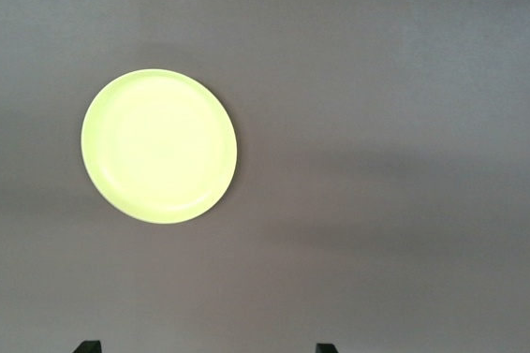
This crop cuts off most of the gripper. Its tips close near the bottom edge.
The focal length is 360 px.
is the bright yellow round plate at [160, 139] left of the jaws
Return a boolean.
True
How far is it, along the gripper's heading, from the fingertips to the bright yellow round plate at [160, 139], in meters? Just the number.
0.297
